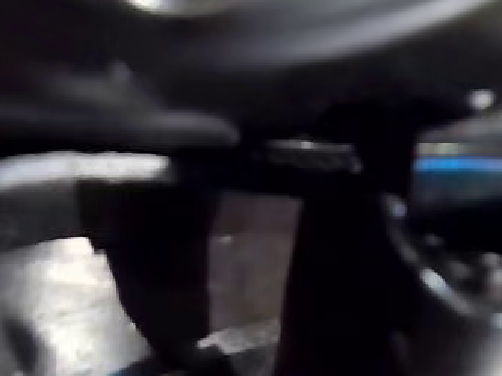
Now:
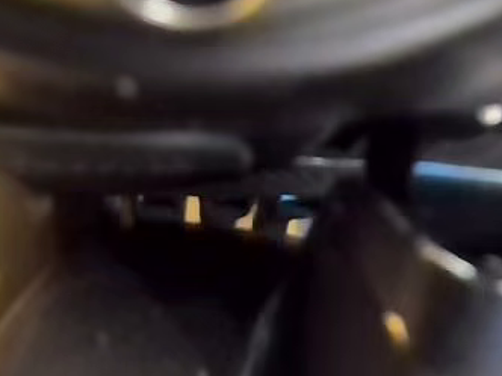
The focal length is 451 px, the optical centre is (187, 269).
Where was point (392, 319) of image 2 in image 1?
on the gripper
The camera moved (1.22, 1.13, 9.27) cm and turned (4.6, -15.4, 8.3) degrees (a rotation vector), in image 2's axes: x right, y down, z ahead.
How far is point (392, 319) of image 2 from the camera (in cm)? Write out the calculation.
Same point in image 1: it moves with the camera, so can't triangulate
Depth: about 4.7 cm
